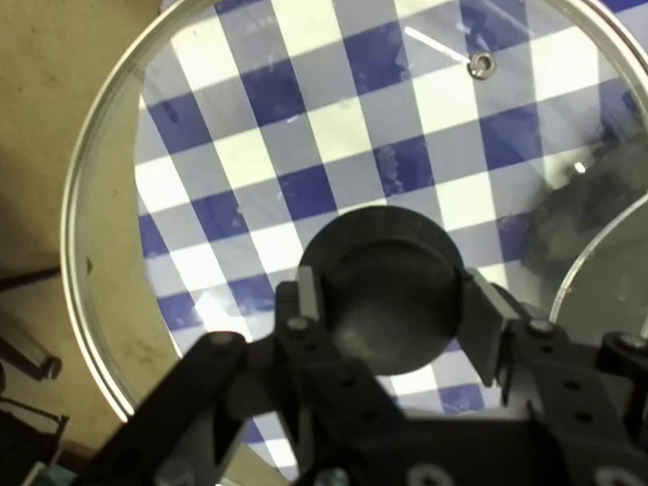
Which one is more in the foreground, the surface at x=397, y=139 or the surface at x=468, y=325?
the surface at x=468, y=325

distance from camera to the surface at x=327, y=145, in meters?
0.387 m

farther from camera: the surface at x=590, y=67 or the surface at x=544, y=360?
the surface at x=590, y=67

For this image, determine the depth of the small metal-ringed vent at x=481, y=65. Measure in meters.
0.352 m

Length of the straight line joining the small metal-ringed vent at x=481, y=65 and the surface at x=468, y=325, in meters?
0.254 m

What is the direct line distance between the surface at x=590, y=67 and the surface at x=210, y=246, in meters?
0.321 m

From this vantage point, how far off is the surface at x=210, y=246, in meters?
0.439 m

